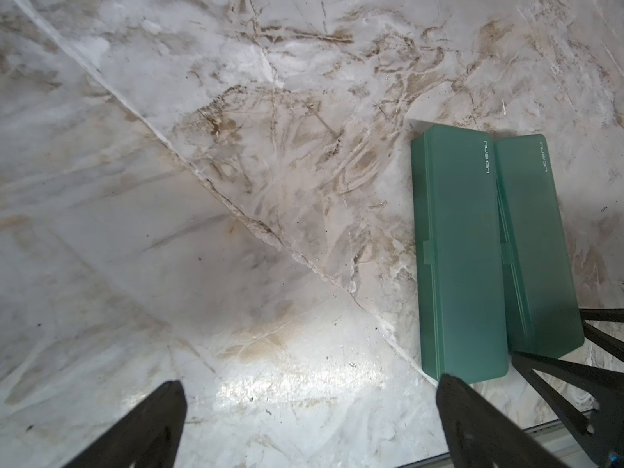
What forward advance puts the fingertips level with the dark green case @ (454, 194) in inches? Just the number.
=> 6
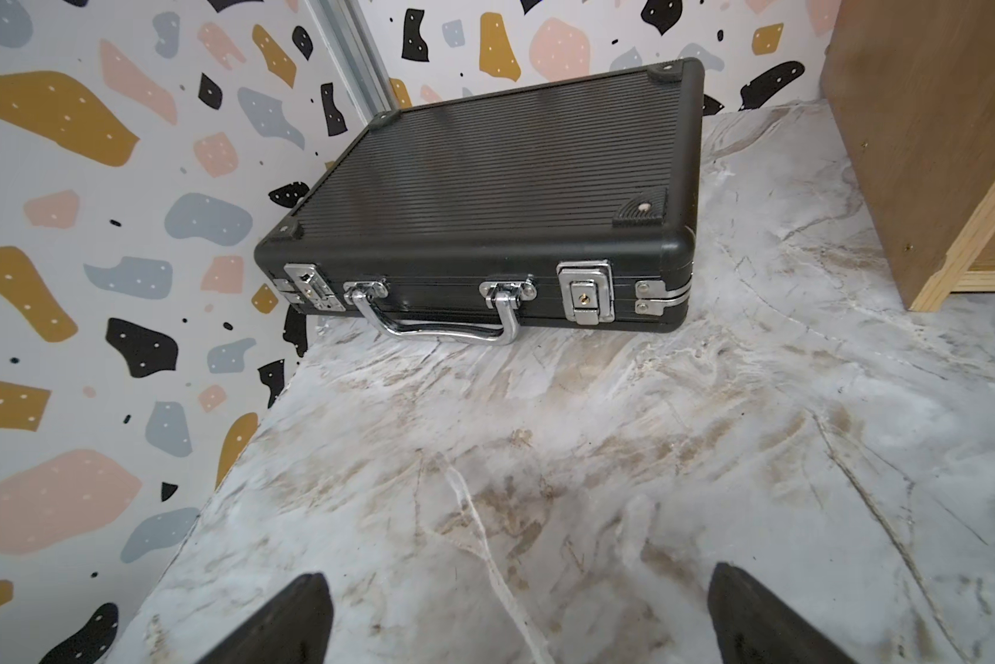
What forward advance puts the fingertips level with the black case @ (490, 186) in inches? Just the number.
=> 8
